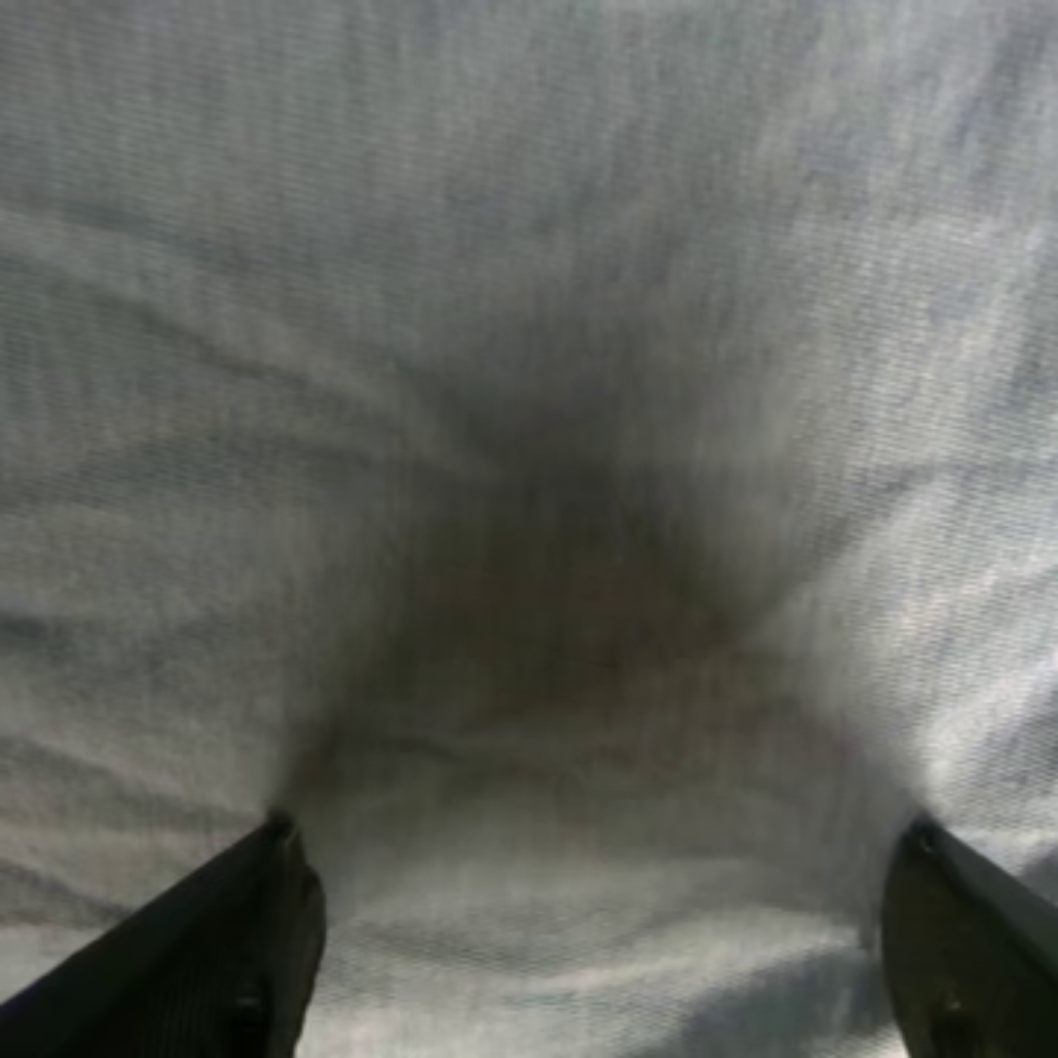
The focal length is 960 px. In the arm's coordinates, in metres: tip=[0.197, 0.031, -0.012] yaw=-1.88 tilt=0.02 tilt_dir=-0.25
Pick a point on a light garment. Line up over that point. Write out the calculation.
Light garment: pixel (627, 442)
Going straight down, the gripper lands at: (594, 875)
Error right in the picture ≈ 0.002 m
Error up in the picture ≈ 0.046 m
Picture right, in the arm's axes = (cos(yaw), sin(yaw)) = (cos(-1.88), sin(-1.88)) = (-0.304, -0.953)
Picture up, in the arm's axes = (-sin(yaw), cos(yaw)) = (0.953, -0.304)
Move = error right × picture right + error up × picture up = 0.002 × (-0.304, -0.953) + 0.046 × (0.953, -0.304) = (0.043, -0.016) m
Target = tip + move = (0.197, 0.031) + (0.043, -0.016) = (0.240, 0.015) m
Distance to move = √(0.043² + (-0.016)²) = 0.046 m
Lined up before moving (within 0.02 m)? 0.046 ≥ 0.02, so no
